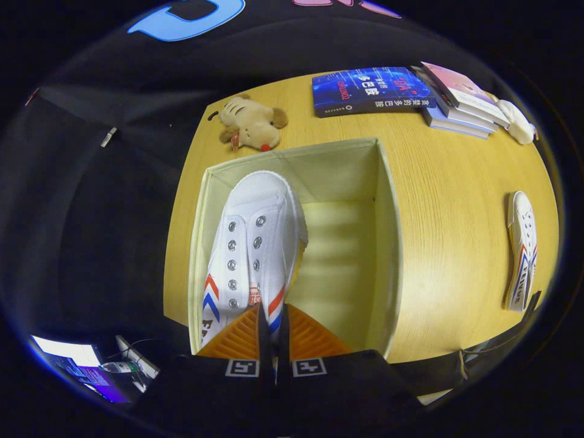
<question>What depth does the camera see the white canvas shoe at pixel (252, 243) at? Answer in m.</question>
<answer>I'd say 0.150 m.</answer>
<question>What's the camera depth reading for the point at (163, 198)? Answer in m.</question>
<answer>It's roughly 0.780 m from the lens.</answer>
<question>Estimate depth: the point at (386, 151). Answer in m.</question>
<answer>Maybe 0.321 m.</answer>
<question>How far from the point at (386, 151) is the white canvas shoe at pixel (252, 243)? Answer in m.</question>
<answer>That's roughly 0.315 m.</answer>
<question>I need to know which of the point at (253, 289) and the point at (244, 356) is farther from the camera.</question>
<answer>That would be the point at (253, 289).</answer>
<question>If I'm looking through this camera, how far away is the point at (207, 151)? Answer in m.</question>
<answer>Roughly 0.506 m.</answer>
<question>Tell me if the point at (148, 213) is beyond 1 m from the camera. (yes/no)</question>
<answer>No</answer>
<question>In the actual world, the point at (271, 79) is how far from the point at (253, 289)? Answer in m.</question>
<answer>Straight line: 0.749 m.</answer>
